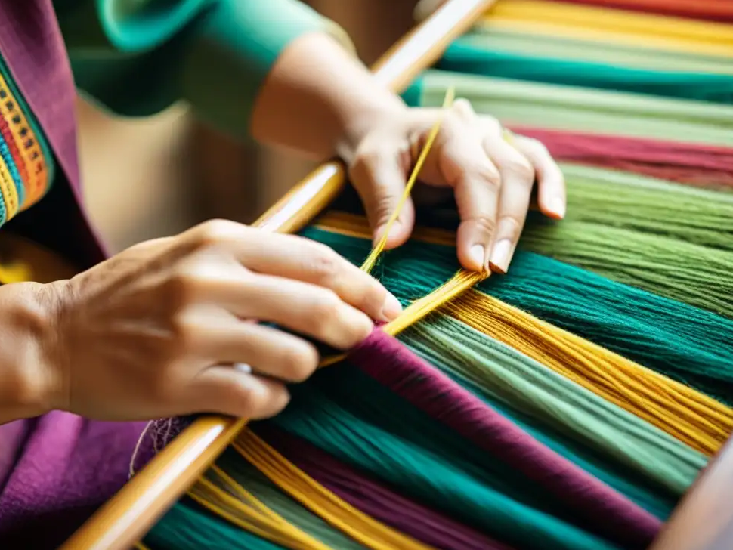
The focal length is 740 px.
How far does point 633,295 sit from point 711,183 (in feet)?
0.54

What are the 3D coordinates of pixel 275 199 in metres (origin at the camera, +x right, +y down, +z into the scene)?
(-0.25, -0.21, 2.02)

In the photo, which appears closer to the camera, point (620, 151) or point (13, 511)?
point (13, 511)

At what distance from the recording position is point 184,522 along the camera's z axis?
453mm

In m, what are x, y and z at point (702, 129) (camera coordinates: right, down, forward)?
(0.32, -0.14, 0.70)

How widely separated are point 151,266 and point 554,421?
0.27m

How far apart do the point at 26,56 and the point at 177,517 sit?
0.41 metres

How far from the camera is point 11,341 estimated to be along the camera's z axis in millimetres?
455

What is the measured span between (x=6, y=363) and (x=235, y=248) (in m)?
0.16

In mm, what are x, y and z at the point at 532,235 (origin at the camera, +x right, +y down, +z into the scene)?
(139, -33, 618)

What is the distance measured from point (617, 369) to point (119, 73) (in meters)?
0.62

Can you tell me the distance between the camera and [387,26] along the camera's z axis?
1654 mm

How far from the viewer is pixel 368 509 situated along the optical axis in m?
0.45

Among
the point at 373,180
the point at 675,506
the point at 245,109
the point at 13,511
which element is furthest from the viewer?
the point at 245,109

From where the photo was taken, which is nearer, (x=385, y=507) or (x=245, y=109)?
(x=385, y=507)

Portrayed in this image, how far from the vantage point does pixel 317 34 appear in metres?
0.77

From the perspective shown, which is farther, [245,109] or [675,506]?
[245,109]

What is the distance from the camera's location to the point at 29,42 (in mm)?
627

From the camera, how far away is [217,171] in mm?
2032

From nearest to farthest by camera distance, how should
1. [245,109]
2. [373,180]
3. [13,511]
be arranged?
[13,511] < [373,180] < [245,109]

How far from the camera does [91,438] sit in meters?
0.59

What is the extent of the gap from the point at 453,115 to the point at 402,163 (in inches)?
2.6

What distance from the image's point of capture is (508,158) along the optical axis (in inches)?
24.5
